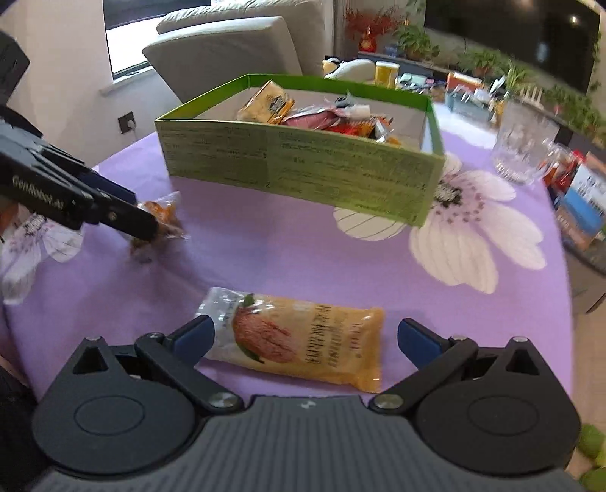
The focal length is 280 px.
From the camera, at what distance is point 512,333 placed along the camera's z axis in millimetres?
153

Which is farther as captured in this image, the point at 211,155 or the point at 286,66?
the point at 286,66

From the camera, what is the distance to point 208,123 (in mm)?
219

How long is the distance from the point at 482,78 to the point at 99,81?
247.9 cm

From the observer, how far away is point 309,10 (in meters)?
0.522

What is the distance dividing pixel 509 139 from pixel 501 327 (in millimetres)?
271

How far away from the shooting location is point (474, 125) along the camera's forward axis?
2.341ft

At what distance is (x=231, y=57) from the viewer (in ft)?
1.972

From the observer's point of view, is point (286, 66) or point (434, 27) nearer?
point (286, 66)

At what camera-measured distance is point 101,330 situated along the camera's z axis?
0.152 meters

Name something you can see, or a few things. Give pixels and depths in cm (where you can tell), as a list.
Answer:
- yellow snack packet (310,344): 13.8 cm
- glass jug (527,151)
- green box (303,167): 22.3 cm

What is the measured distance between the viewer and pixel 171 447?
0.037 metres

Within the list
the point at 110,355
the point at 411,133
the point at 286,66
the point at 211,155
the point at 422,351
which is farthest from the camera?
the point at 286,66

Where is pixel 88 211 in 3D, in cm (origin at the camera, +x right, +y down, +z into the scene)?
(-12.5, -2.3, 12.5)

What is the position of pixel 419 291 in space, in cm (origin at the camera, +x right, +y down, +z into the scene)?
(7.8, 2.8, 18.0)

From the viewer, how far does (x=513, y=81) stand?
2.533 ft

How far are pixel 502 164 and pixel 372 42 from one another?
227.7 cm

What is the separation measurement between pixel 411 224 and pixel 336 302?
0.334ft
